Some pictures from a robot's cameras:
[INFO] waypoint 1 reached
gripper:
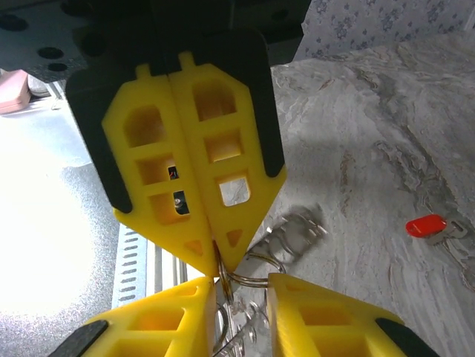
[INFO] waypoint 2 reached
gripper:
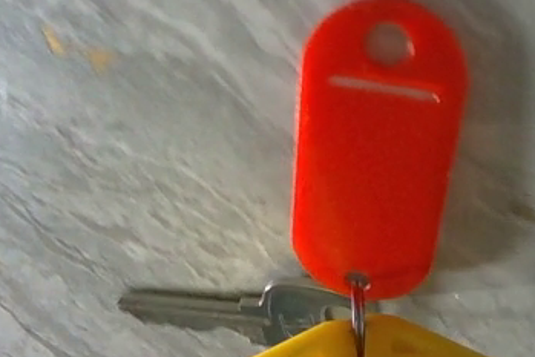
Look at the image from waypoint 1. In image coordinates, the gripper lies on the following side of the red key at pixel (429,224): left.
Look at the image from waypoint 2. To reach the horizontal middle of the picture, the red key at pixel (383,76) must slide left.
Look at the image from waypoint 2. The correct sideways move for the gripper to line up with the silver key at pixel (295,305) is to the left.
